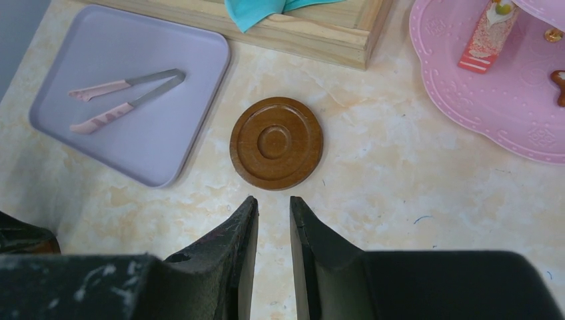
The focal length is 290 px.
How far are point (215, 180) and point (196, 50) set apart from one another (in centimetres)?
18.6

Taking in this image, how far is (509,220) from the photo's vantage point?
0.857ft

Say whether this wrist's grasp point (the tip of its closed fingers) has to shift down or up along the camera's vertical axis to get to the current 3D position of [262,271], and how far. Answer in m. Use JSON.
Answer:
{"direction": "down", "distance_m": 0.099}

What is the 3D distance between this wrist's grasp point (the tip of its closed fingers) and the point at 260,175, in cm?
18.2

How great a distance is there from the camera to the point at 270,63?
36.3cm

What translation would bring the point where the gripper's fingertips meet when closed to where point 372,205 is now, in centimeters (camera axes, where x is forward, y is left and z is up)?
(14.8, -9.6, -2.4)

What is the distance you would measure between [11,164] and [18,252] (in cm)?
19.3

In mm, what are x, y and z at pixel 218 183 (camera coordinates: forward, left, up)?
(351, 78, -26)

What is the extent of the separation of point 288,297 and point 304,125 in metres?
0.186

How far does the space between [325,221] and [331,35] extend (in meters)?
0.191

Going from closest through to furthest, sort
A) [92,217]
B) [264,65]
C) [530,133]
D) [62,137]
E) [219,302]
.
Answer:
1. [219,302]
2. [530,133]
3. [264,65]
4. [92,217]
5. [62,137]

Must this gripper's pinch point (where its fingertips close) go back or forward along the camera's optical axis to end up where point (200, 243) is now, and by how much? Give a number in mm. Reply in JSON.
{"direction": "back", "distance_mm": 63}

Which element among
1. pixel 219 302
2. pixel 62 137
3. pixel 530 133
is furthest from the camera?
pixel 62 137

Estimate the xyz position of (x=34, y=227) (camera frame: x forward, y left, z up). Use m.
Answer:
(0.384, 0.336, -0.089)

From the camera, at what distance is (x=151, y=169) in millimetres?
381

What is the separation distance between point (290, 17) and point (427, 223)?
0.824 feet

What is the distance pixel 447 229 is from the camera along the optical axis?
0.898ft

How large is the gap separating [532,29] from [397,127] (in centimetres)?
15.9

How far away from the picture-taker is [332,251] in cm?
7.8

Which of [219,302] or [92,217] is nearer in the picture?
[219,302]

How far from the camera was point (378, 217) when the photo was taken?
11.54 inches

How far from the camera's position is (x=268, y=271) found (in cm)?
31.4

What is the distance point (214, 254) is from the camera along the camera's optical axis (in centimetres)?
7.6

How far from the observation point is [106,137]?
0.413 m

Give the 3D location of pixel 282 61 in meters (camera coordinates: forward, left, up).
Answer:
(0.358, 0.001, 0.125)

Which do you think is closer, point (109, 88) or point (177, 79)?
point (177, 79)

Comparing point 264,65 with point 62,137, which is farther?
point 62,137
